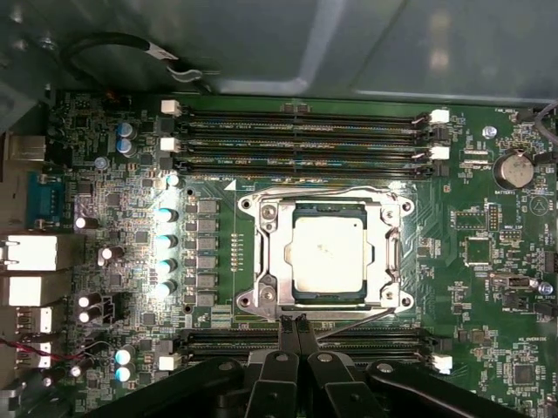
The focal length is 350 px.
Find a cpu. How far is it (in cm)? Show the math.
Location: (330, 252)
Edges: (285, 255), (363, 255)
Span in pixels = 363 − 285 = 78 px
Real span ≈ 4.4 cm
Depth = focal length × real span ÷ span in pixels = 350 × 4.4 ÷ 78 = 19.7 cm
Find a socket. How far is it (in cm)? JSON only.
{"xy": [261, 261], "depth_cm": 20.0}
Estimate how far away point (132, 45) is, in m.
0.149
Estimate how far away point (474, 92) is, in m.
0.199
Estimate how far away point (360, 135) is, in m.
0.204
